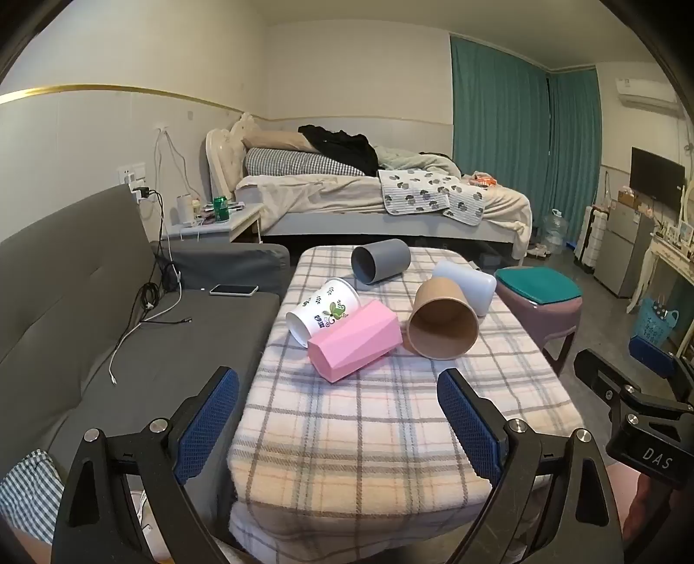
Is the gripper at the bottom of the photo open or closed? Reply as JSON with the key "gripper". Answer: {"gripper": "open"}
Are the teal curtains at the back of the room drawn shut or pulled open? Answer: Drawn shut
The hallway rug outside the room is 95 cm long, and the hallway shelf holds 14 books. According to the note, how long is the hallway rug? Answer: 95 cm
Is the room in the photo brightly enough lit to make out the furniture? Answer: Yes, well enough lit
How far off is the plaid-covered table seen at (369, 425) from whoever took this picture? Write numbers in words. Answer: twenty-four centimetres
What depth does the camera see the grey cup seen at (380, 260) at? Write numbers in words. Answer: forty-five centimetres
